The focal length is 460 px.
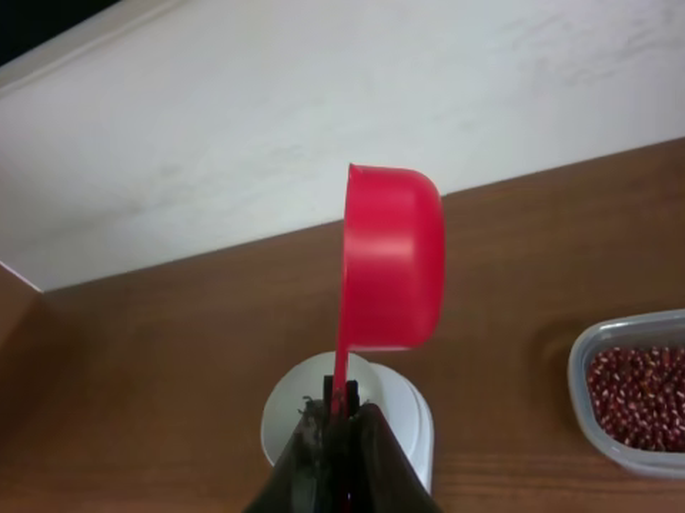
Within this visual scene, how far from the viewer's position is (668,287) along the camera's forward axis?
443 mm

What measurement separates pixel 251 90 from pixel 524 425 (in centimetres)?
51.2

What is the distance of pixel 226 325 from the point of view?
0.69 metres

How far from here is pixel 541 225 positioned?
567mm

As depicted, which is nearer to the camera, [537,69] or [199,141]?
[537,69]

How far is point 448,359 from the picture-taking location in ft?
1.61

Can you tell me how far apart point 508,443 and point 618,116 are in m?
0.42

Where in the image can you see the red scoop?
[391, 257]

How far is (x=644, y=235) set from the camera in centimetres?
49.5

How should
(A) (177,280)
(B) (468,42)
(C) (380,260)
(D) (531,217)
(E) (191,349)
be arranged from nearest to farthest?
(C) (380,260), (B) (468,42), (D) (531,217), (E) (191,349), (A) (177,280)

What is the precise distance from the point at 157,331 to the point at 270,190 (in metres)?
0.29

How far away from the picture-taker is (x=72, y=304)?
3.061 feet

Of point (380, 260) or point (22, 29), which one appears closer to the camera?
point (380, 260)

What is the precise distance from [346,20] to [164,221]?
47.6cm

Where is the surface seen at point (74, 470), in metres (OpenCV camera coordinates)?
(-0.350, 0.281, 0.607)

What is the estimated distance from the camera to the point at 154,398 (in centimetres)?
64.2

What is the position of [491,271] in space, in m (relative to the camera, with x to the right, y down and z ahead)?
(0.178, 0.018, 0.550)

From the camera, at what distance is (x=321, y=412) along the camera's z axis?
0.283 ft
